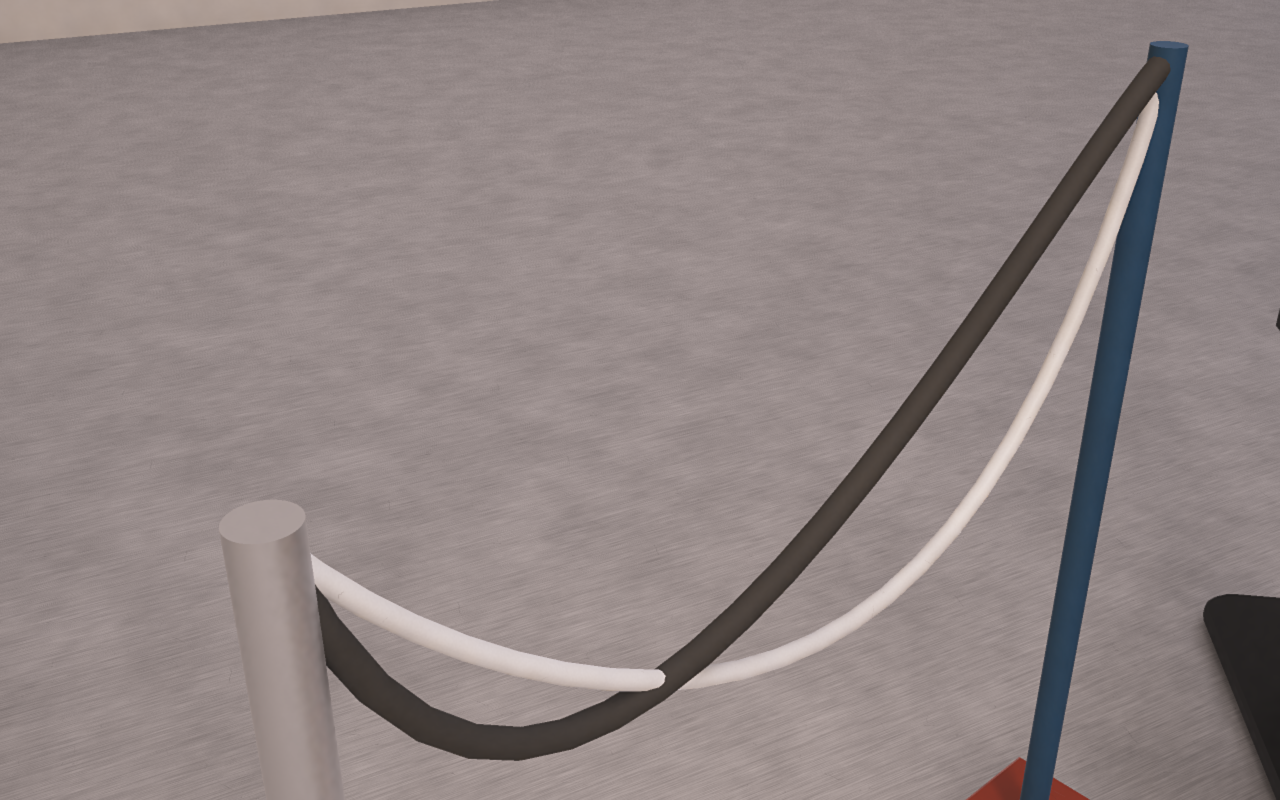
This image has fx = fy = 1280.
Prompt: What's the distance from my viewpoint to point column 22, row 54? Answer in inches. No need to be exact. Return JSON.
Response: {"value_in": 101}

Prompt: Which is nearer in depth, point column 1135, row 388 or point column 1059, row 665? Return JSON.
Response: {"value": "point column 1059, row 665"}

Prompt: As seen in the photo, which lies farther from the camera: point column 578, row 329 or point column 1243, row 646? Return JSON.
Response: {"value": "point column 578, row 329"}

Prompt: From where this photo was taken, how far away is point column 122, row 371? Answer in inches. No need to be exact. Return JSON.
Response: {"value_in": 48}

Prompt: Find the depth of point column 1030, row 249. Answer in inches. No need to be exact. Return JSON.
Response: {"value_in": 19}

